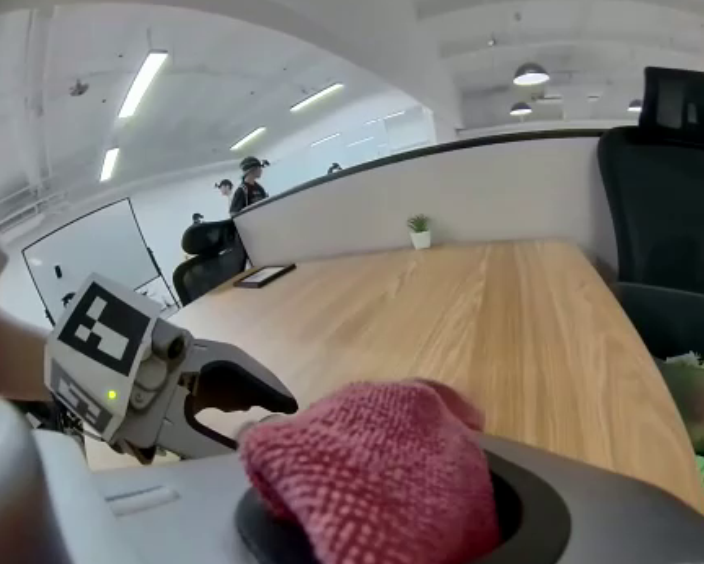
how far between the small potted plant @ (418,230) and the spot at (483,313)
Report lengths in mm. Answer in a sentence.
The spot at (483,313) lies at a distance from the small potted plant @ (418,230) of about 390mm.
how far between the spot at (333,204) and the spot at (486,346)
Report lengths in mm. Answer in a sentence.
The spot at (486,346) lies at a distance from the spot at (333,204) of about 665mm.
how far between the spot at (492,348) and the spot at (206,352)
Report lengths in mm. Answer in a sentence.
The spot at (206,352) lies at a distance from the spot at (492,348) of about 291mm.
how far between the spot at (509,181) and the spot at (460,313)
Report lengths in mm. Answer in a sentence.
The spot at (460,313) lies at a distance from the spot at (509,181) of about 401mm.
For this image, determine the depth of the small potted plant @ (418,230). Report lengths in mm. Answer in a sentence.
Seen from the camera, the small potted plant @ (418,230) lies at a depth of 642mm.
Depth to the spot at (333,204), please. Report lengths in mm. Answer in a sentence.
From the viewpoint of this photo, the spot at (333,204) is 786mm away.
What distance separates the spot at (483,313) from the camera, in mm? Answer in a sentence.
The distance between the camera and the spot at (483,313) comes out to 297mm.
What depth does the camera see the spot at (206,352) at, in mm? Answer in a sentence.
The camera depth at the spot at (206,352) is 218mm.
